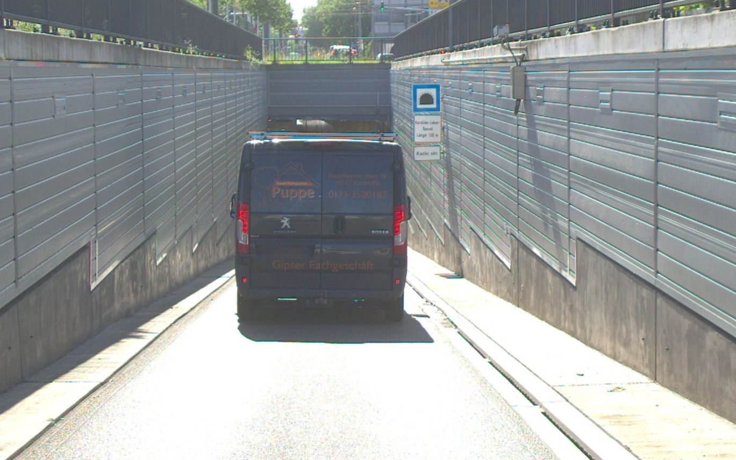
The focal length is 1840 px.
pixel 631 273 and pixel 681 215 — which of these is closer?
pixel 681 215

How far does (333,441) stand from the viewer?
11.4 metres

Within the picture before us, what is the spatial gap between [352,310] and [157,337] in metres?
2.91

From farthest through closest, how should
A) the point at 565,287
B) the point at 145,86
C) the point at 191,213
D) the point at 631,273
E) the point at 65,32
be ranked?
the point at 191,213 > the point at 145,86 > the point at 565,287 > the point at 65,32 > the point at 631,273

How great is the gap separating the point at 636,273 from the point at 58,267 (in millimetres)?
4881

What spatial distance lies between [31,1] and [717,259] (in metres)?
6.38

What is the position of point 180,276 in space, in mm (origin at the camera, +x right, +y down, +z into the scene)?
(-2746, 680, 27024)

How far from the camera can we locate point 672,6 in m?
15.0

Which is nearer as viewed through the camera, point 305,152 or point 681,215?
point 681,215

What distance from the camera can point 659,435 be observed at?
11.5 m

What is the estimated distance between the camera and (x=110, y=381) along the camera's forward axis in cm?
1467

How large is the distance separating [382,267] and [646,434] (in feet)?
31.3

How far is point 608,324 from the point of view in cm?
1712

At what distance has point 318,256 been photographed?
2076 cm

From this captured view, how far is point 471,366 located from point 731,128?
5426mm

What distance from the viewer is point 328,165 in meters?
20.9

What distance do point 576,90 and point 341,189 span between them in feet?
9.89

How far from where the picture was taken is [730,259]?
1187 cm

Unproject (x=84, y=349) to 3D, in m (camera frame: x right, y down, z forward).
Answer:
(-2.58, 1.08, 16.73)

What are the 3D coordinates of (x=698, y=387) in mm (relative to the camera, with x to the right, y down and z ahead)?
(2343, 1110, 13114)

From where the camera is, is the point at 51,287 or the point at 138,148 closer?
the point at 51,287

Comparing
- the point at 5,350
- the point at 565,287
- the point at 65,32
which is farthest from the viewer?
the point at 565,287

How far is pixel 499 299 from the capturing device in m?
27.4
